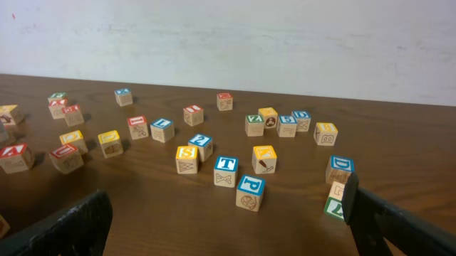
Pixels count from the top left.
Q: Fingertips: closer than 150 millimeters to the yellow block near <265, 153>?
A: nope
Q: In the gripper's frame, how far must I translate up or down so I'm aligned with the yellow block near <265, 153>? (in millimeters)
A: down: 108 millimeters
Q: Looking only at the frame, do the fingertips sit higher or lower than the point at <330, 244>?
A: higher
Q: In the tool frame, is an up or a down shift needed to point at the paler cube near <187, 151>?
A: down
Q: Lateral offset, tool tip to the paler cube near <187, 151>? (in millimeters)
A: left: 58 millimeters
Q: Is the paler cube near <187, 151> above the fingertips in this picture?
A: yep
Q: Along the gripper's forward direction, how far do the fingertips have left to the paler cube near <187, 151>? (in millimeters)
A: 227 millimeters
